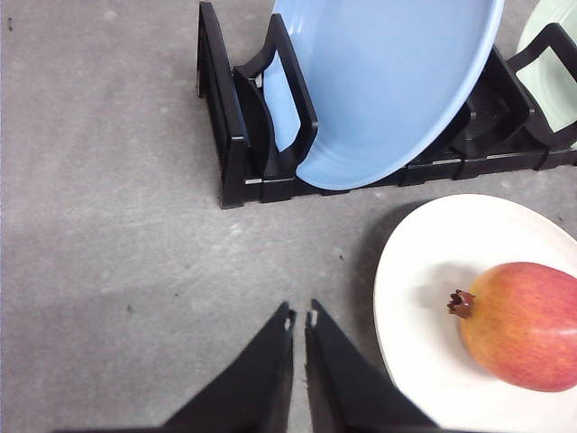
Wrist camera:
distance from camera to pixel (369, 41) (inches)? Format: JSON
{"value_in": 11.1}

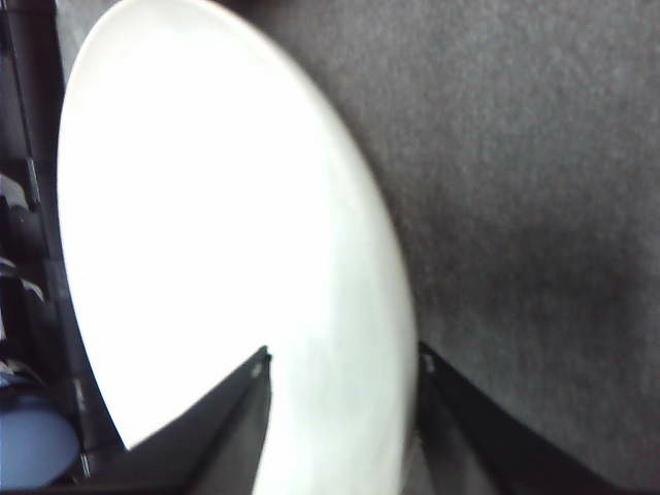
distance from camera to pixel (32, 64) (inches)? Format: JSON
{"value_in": 9.3}

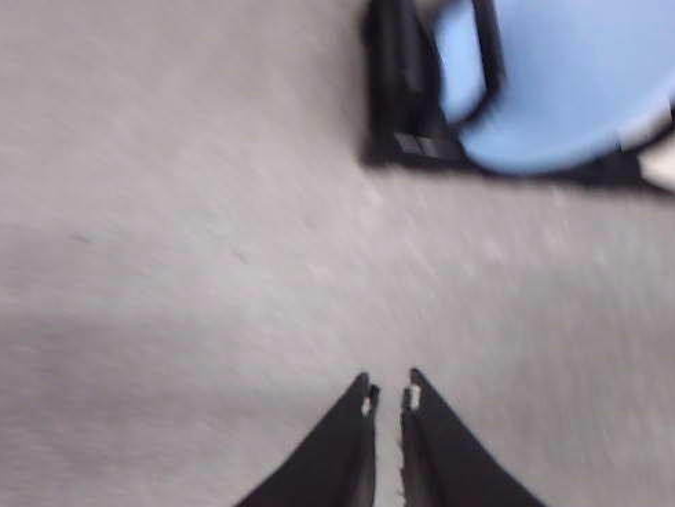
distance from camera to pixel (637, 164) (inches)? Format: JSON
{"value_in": 14.9}

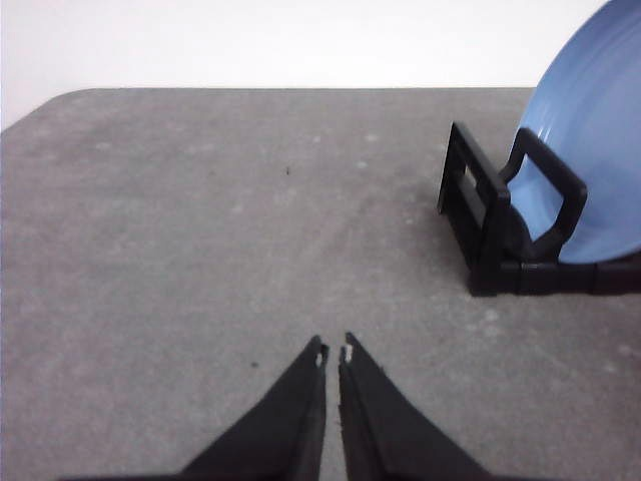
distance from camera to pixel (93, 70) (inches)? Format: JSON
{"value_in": 26.7}

